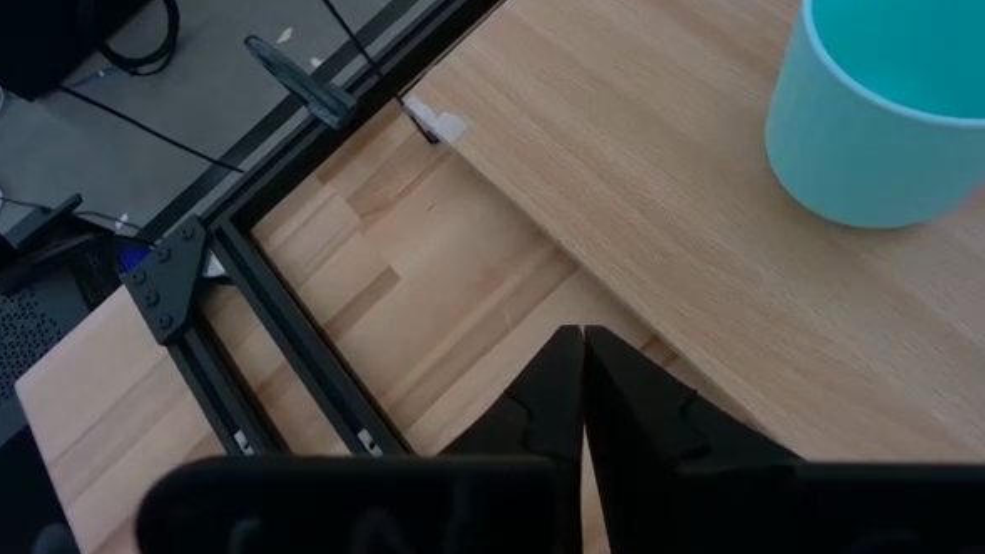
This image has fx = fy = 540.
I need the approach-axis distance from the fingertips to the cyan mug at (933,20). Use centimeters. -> 12.1
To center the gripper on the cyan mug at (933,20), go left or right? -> right
